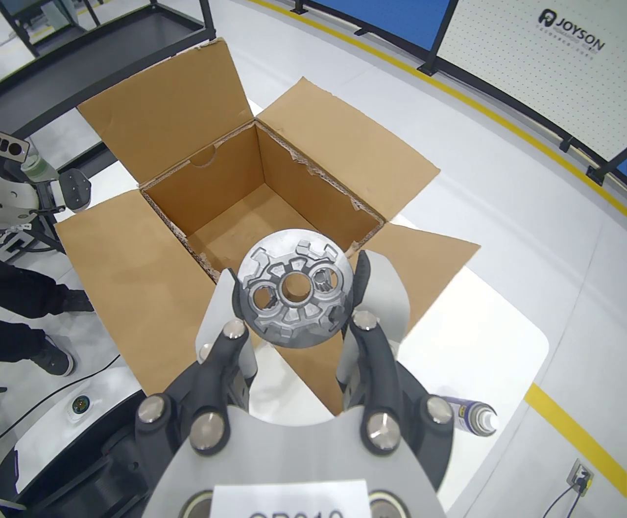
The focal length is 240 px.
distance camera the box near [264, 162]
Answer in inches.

19.4

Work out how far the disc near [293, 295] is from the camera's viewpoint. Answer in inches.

4.1

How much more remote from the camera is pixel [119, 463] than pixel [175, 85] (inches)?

12.3

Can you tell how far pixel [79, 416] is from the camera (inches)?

23.5

